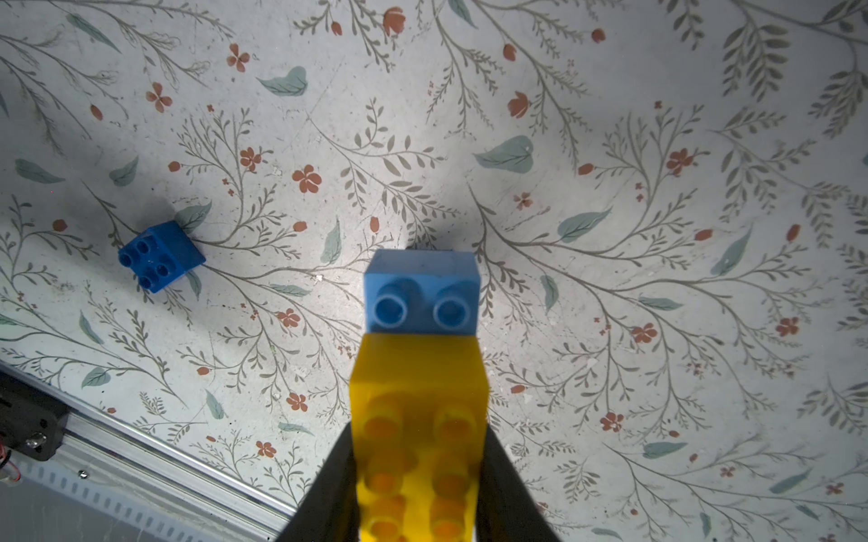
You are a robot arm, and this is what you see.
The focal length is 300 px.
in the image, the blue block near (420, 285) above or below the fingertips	Above.
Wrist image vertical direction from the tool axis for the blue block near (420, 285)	Up.
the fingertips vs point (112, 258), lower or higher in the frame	Lower.
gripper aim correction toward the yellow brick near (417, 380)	Left by 0.1 centimetres / up by 3.4 centimetres.
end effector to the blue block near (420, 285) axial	1.0 centimetres.
